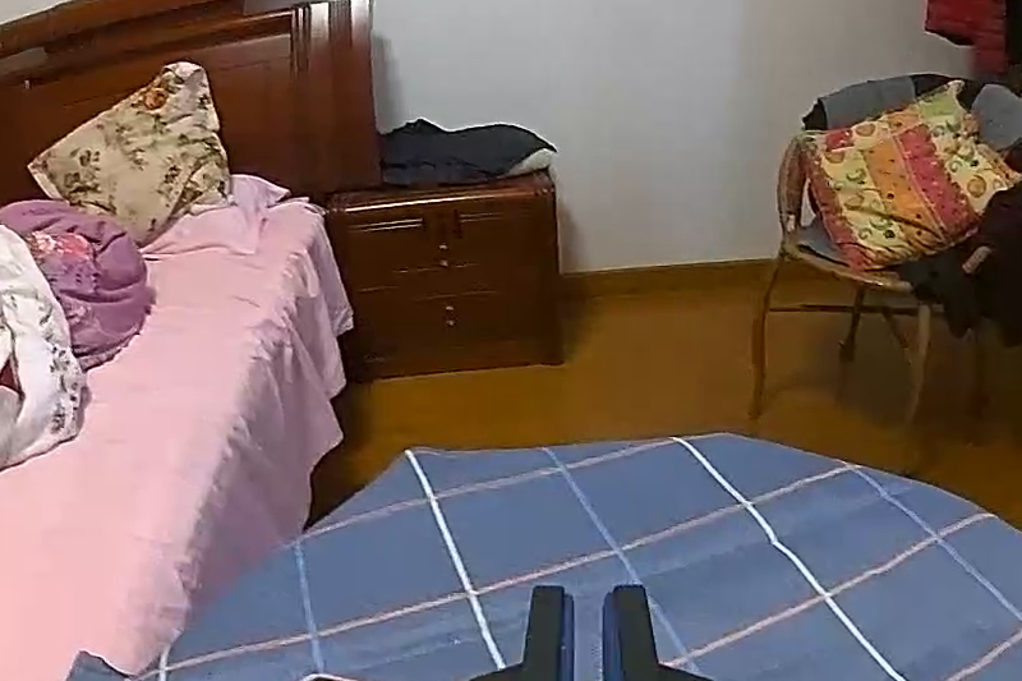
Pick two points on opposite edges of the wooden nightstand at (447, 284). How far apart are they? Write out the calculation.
Actual size: about 44.1 cm
Opposite edges: (439, 187), (455, 369)
Size in the image = sqrt((455 - 439)^2 + (369 - 187)^2) = 183 px
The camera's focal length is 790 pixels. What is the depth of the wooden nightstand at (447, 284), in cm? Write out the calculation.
Depth = focal length * actual size / size in the image = 790 * 44.1 / 183 = 190.4 cm
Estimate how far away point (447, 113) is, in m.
1.982
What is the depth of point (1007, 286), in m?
1.269
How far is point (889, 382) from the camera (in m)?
1.845
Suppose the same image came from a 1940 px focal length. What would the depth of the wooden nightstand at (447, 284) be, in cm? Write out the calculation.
Depth = focal length * actual size / size in the image = 1940 * 44.1 / 183 = 467.5 cm
